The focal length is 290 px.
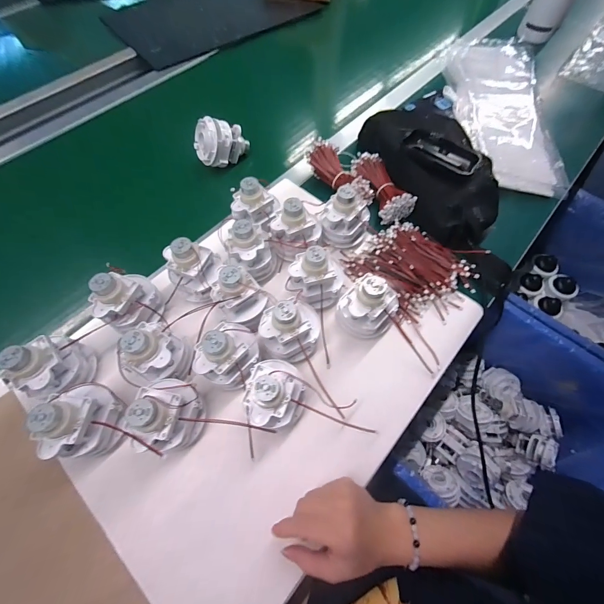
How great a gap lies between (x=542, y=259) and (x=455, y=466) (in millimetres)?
652

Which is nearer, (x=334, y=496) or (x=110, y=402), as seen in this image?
(x=334, y=496)

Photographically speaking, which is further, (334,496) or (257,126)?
(257,126)

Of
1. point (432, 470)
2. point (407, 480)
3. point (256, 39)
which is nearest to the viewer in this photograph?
point (407, 480)

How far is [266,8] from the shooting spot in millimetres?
843

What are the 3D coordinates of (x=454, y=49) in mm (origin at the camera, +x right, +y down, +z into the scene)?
(358, -592, 682)

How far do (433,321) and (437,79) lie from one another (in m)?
0.59

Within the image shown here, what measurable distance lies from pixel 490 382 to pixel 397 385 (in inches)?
19.47

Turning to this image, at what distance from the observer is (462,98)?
57.6 centimetres

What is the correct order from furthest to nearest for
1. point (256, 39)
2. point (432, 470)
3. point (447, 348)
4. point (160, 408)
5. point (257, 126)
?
1. point (257, 126)
2. point (256, 39)
3. point (432, 470)
4. point (447, 348)
5. point (160, 408)

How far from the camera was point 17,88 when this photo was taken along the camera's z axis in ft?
2.43

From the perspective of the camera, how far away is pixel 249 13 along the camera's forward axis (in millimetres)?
818

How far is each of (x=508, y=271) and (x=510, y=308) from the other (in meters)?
0.23

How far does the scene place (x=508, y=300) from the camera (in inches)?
23.71

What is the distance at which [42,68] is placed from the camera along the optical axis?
0.75 meters

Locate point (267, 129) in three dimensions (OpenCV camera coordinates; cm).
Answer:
(-12.2, -61.6, 103.8)

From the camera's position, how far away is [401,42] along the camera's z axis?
1.69m

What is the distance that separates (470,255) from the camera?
0.44m

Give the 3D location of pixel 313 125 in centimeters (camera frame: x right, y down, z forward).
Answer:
(4.7, -71.0, 117.3)

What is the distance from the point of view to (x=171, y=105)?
2.484 ft

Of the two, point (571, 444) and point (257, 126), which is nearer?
point (571, 444)

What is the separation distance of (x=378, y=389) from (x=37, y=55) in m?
1.14

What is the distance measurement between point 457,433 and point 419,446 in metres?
0.11
